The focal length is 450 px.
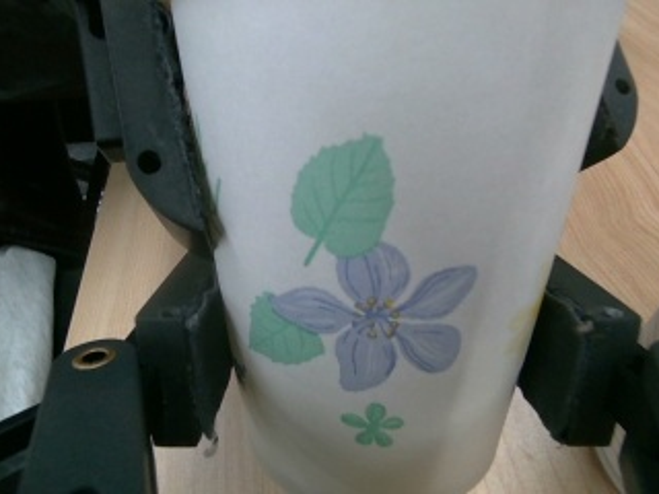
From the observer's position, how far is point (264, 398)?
80 millimetres

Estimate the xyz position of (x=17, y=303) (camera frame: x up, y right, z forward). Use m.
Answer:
(-0.035, -0.193, 0.274)

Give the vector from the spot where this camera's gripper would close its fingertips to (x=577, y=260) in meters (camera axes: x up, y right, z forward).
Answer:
(0.002, 0.112, 0.104)

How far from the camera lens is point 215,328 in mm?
77

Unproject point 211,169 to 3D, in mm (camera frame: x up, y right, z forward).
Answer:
(11, -17, 64)

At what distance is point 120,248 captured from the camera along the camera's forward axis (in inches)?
10.86

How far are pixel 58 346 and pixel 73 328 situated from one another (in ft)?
0.161

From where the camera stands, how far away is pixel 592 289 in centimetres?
7.7

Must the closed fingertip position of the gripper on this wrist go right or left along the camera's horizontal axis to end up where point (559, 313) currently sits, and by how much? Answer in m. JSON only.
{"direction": "right", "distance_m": 0.030}

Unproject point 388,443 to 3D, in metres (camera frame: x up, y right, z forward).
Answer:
(-0.034, 0.010, 0.076)

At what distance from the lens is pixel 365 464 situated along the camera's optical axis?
7.9 cm

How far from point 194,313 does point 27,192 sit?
0.375m

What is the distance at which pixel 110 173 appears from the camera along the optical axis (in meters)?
0.326

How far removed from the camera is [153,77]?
0.230 feet

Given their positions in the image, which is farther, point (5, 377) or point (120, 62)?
point (5, 377)

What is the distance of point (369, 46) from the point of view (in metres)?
0.046

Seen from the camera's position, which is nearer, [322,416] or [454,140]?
[454,140]

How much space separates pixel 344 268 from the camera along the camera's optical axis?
0.198 ft

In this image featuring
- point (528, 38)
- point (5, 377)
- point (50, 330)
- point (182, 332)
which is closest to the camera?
point (528, 38)

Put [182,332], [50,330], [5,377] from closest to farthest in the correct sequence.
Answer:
[182,332] → [5,377] → [50,330]

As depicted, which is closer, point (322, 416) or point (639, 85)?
point (322, 416)

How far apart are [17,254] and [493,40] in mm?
359

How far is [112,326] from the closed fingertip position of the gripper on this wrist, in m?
0.182

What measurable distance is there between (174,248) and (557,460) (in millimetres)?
220

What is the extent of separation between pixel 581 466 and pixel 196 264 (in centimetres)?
16.1

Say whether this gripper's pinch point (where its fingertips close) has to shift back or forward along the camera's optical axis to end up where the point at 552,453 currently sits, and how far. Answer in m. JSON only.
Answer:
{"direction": "forward", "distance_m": 0.055}
